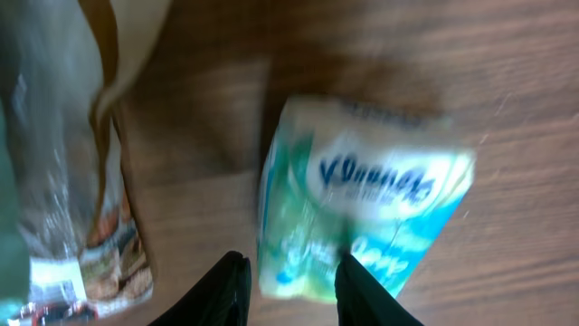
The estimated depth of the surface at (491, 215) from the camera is 12.2 centimetres.
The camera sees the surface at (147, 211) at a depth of 12.1 centimetres.
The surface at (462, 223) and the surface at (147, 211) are 13.3 centimetres apart.
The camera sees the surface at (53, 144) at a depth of 7.2 centimetres.
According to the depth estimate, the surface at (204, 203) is 11.8 centimetres from the camera.
